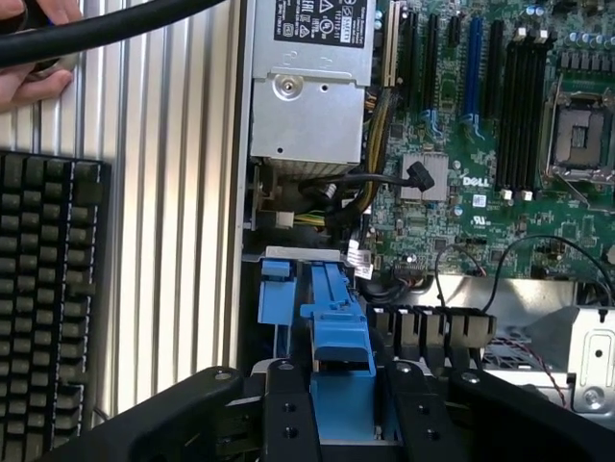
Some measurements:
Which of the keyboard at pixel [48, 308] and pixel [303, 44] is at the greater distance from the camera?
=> the keyboard at pixel [48, 308]
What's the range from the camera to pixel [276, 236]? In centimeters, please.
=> about 27.5 centimeters
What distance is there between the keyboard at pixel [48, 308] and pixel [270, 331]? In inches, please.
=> about 9.0 inches
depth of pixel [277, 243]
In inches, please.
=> about 10.7 inches
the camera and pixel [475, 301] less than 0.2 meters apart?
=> no
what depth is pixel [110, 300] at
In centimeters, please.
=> about 38.4 centimeters
